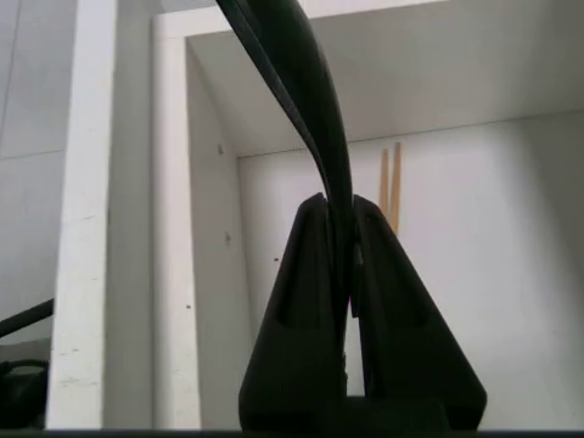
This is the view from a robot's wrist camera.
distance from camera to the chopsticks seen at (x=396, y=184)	30.5 cm
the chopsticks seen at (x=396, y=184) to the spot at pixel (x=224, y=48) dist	16.2 cm
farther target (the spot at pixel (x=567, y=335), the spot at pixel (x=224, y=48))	The spot at pixel (x=567, y=335)
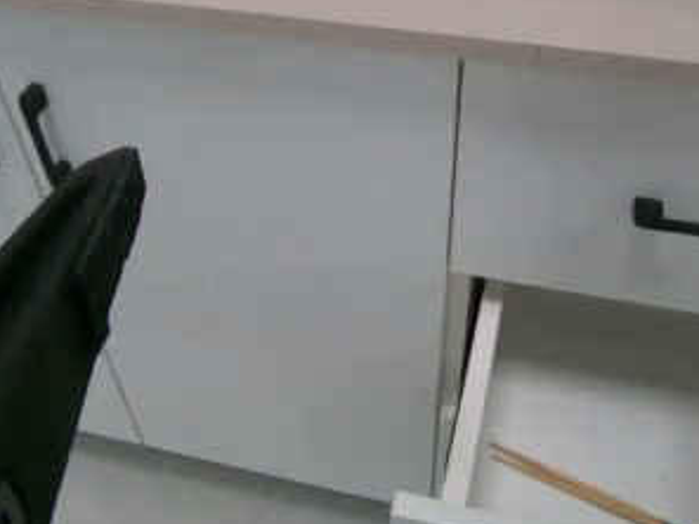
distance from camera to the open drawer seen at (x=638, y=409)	76.6 cm
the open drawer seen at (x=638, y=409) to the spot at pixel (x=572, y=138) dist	35.0 cm
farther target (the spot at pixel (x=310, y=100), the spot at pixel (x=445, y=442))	The spot at pixel (x=445, y=442)
